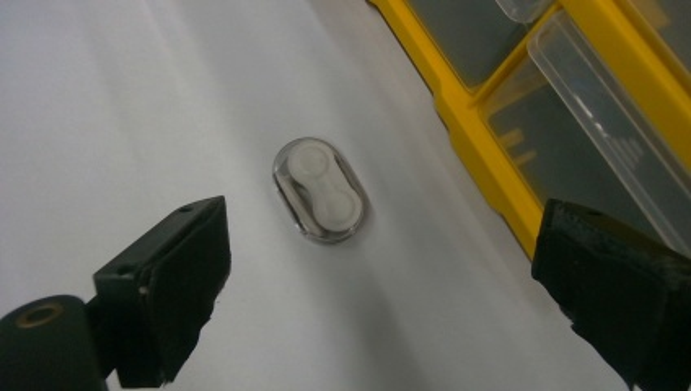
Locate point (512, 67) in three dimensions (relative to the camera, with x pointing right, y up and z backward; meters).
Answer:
(0.083, 0.063, -0.172)

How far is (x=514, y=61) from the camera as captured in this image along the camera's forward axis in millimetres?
168

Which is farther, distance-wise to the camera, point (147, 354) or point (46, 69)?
point (46, 69)

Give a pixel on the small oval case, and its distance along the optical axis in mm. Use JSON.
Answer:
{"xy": [320, 189], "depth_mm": 201}

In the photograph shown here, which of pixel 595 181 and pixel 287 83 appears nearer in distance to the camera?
pixel 595 181

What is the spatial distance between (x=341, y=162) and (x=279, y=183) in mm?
38

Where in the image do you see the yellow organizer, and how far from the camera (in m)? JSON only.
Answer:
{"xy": [489, 175], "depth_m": 0.210}

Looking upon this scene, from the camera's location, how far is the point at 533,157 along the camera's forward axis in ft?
0.61

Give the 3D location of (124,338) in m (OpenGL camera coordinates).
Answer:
(-0.039, -0.025, -0.062)

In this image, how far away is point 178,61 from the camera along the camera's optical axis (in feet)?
0.77

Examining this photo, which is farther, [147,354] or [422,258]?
[422,258]

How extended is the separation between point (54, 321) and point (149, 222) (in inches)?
6.44

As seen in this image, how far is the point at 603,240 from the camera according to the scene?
70 mm

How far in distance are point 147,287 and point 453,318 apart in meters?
0.18

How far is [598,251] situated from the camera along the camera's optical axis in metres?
0.07

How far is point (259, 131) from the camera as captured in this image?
0.23 m

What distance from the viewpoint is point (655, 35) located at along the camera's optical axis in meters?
0.12

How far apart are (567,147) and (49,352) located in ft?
0.63

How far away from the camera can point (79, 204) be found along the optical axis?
20.5cm
